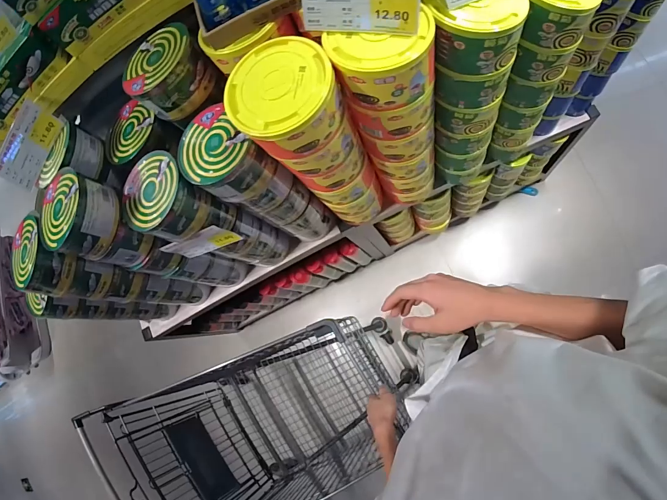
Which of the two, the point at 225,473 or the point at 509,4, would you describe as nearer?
the point at 509,4

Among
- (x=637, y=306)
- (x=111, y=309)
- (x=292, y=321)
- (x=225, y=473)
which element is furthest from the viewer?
(x=292, y=321)

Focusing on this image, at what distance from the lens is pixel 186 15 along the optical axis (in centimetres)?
49.3

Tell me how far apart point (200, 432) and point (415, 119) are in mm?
1086

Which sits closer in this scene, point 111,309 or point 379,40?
point 379,40

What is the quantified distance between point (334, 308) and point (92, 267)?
3.441ft

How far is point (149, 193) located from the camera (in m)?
0.568

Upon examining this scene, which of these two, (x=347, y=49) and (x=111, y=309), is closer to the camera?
(x=347, y=49)

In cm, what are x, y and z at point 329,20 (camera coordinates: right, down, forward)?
(-1.8, -27.8, 39.9)

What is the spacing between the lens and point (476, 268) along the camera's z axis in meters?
1.503

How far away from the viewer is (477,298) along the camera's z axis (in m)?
0.445

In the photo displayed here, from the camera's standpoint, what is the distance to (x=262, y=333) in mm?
1630

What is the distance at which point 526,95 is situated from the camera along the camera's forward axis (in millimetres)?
589

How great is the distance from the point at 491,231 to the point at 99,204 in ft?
4.841

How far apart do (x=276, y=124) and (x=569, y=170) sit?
1.585m

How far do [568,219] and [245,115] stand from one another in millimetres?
1553

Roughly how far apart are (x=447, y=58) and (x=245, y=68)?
27.1 cm

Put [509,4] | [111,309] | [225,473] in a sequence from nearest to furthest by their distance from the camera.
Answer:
[509,4] < [111,309] < [225,473]

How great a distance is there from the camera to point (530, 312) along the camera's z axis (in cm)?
42.0

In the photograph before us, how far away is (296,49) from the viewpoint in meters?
0.416

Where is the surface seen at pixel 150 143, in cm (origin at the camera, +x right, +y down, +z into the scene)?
(-34.4, -18.8, 61.1)

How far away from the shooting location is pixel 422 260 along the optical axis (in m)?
1.558

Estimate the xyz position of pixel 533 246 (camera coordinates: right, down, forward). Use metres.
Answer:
(0.862, -0.017, 1.469)
